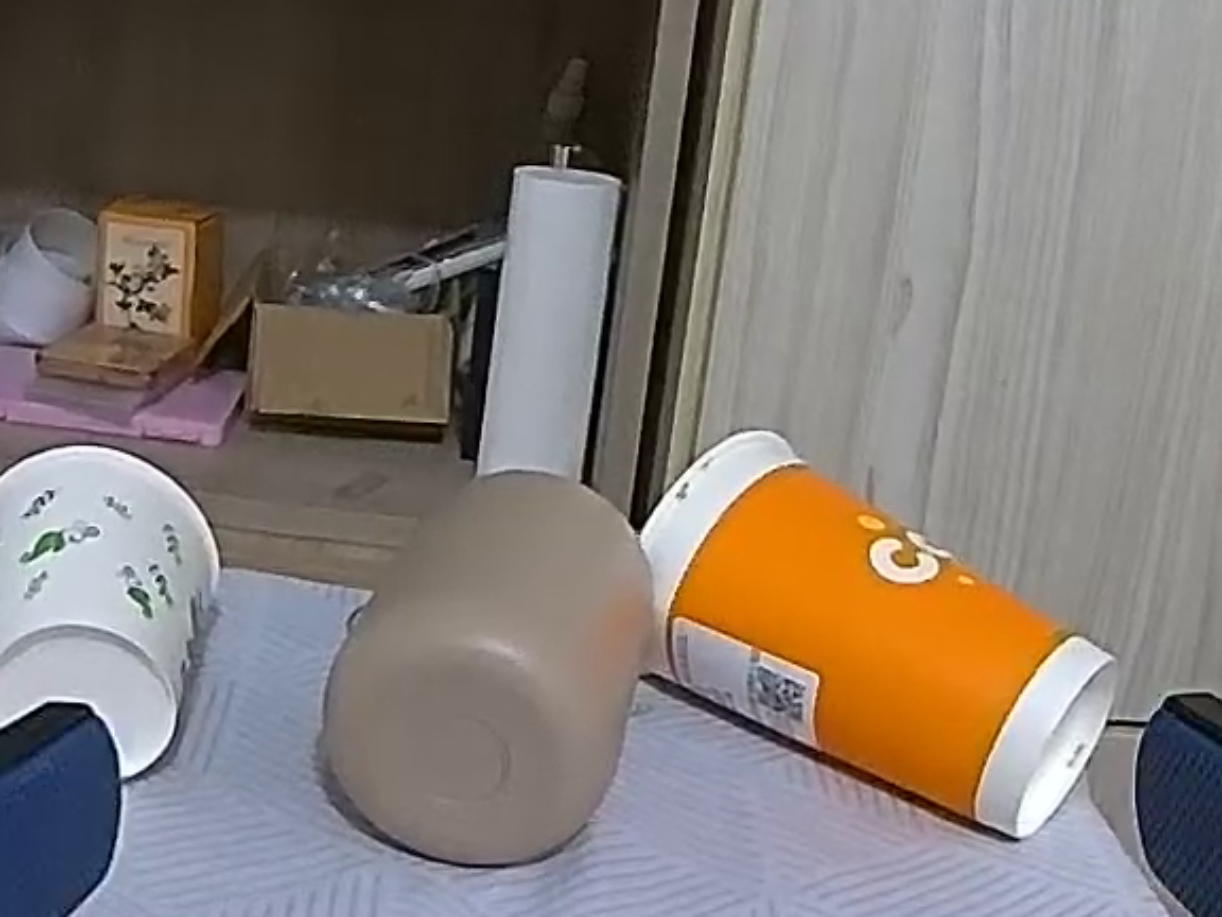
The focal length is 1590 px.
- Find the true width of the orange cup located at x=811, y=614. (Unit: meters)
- 0.070 meters
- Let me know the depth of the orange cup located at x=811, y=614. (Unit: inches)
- 17.9 inches
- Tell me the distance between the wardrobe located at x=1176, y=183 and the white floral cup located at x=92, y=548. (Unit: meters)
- 0.540 meters
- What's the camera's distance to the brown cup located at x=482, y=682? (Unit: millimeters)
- 373 millimeters
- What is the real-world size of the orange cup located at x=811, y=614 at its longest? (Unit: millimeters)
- 151 millimeters
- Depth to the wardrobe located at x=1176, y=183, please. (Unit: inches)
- 28.9 inches
